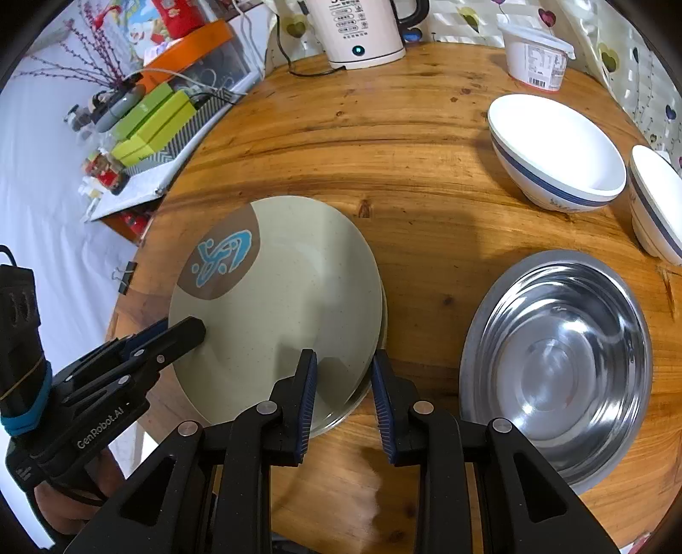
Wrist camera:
the steel bowl located at [559, 362] depth: 4 in
the surface at [451, 142] camera distance: 8 in
proximity winner the surface at [487, 298] vs the surface at [271, 405]: the surface at [271, 405]
camera depth of the surface at [193, 317]: 6 in
the surface at [135, 375] distance from viewpoint: 4 in
